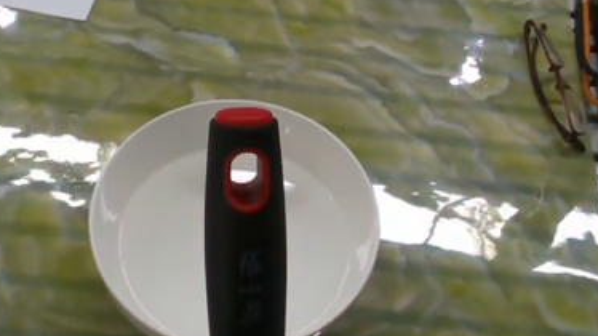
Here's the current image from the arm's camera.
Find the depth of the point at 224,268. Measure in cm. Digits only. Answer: 16.8
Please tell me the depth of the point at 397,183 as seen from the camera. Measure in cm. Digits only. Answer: 57.8
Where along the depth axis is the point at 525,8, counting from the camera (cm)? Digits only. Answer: 69.7
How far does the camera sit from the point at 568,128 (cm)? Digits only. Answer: 62.6
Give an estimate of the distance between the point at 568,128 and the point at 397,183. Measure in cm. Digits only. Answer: 16.2
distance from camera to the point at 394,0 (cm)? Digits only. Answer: 68.6
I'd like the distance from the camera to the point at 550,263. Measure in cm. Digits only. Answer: 55.4
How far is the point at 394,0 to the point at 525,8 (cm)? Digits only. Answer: 12.3
